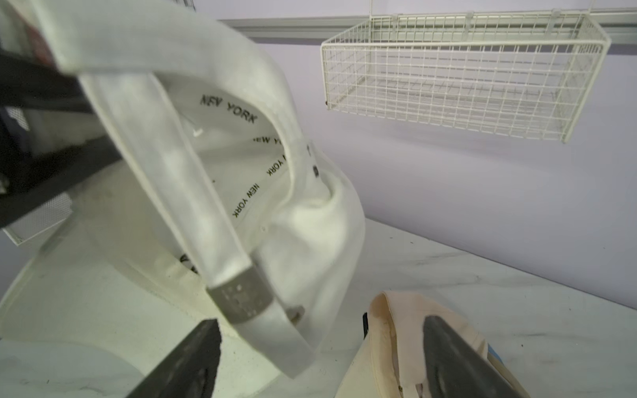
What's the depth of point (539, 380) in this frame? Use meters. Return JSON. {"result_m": 0.383}
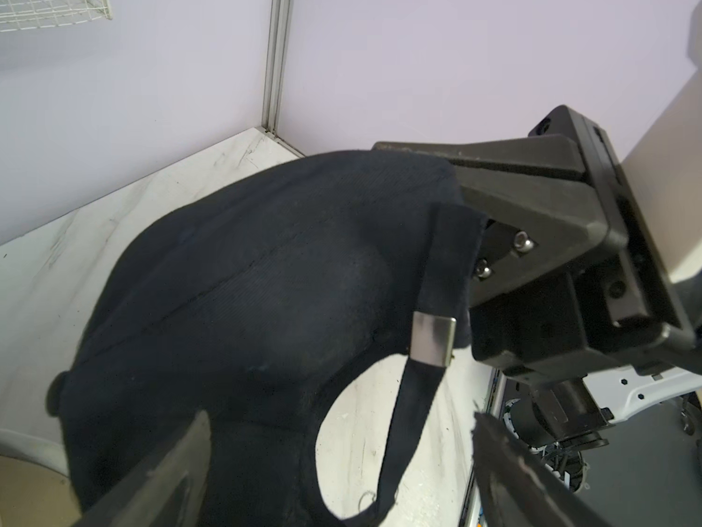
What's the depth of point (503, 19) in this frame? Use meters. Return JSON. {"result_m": 0.497}
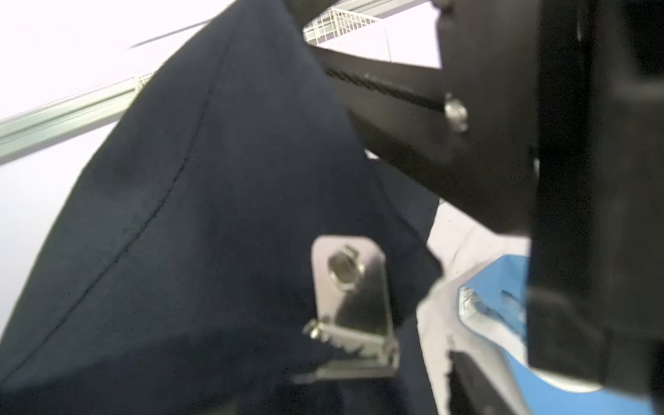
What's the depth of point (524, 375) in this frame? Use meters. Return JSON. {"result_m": 0.480}
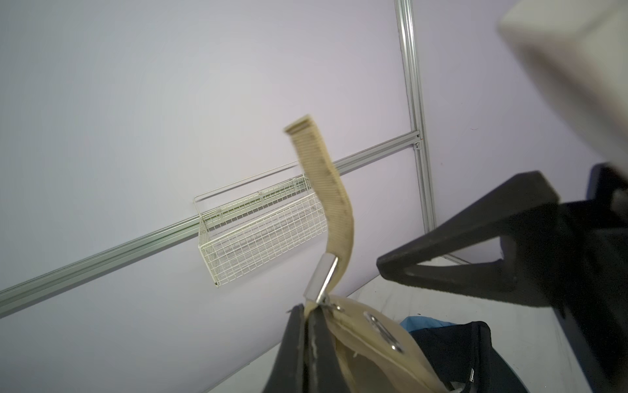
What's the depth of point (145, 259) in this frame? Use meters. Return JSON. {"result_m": 0.471}
